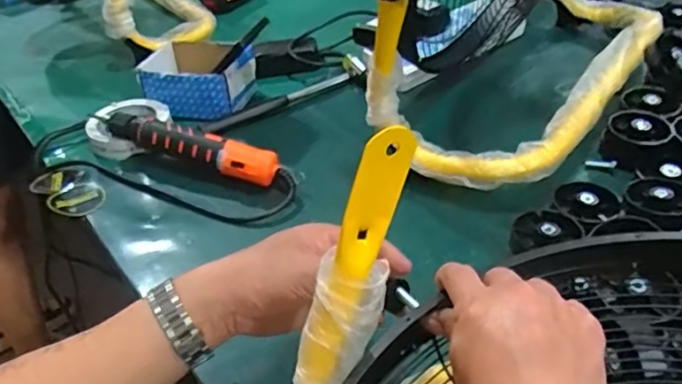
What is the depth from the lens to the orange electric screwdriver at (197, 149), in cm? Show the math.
Opposite edges: (91, 115), (277, 172)
True size parallel to the image plane ≈ 24.0 cm
Size in pixels = sqrt((277 - 91)^2 + (172 - 115)^2) = 195 px
Focal length ≈ 590 px
Distance = focal length * true size / size in pixels = 590 * 24.0 / 195 = 72.6 cm
